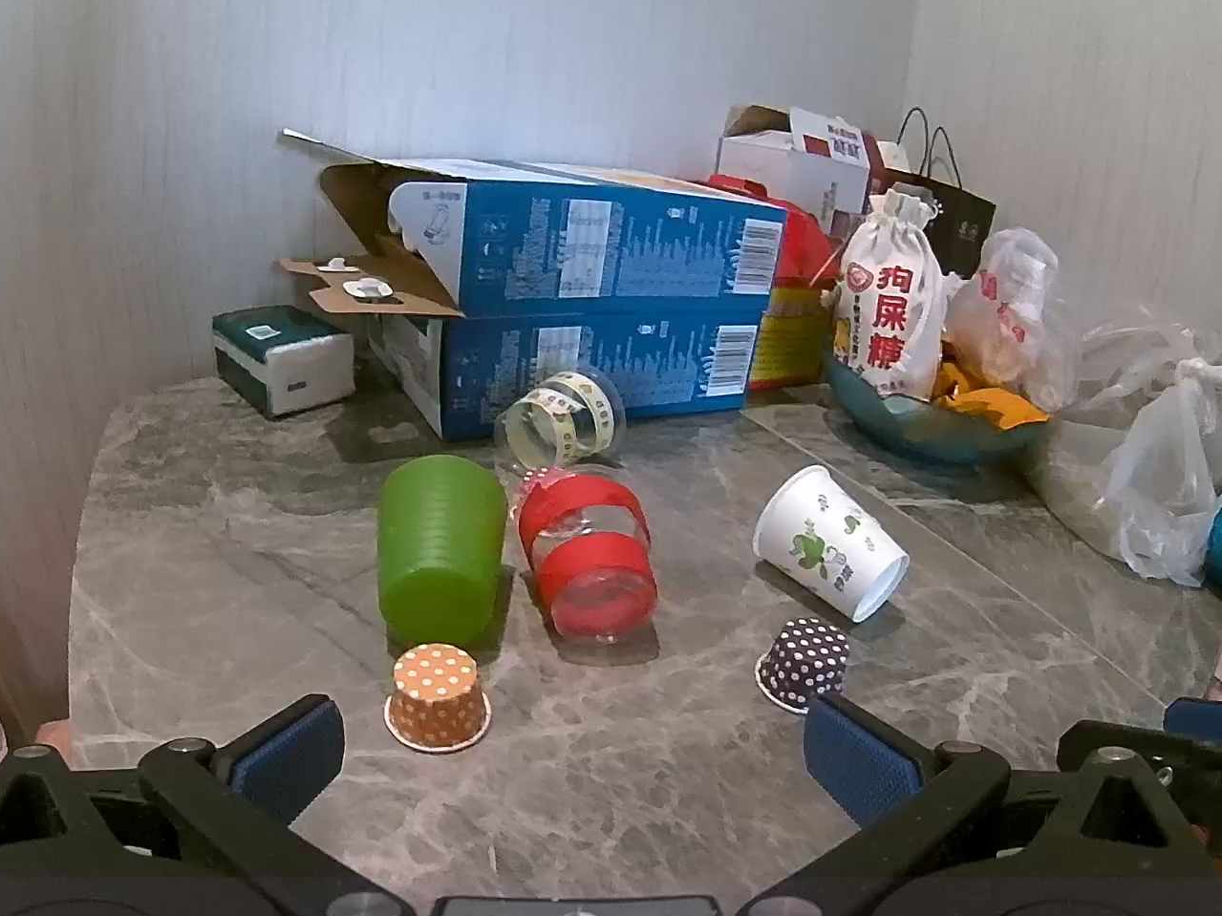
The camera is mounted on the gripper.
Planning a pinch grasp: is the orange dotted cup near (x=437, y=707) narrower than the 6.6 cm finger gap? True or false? true
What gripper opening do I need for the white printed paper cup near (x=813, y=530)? 5.6 cm
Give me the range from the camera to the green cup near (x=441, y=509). 34.8 cm
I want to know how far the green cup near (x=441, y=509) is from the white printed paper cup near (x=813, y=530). 20.8 cm
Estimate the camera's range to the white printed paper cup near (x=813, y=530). 39.4 cm
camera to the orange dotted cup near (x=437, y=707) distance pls 28.8 cm
